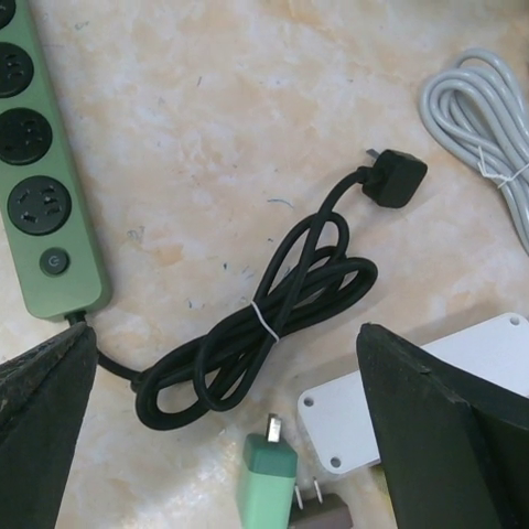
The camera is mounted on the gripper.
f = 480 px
how far is the loose green plug located at column 267, row 481 off the gripper centerline, left or right? Use cm.
Answer:
Right by 1.7 cm
